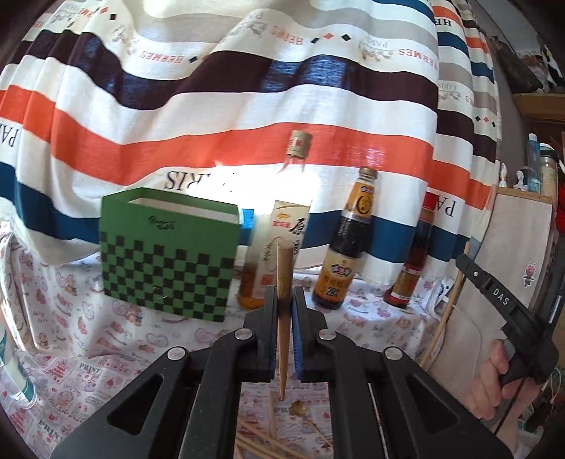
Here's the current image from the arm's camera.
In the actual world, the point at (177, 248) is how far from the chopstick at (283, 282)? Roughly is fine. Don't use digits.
Fifteen centimetres
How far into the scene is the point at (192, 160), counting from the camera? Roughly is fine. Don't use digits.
Thirty-one centimetres
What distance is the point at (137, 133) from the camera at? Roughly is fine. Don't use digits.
Twenty-five centimetres
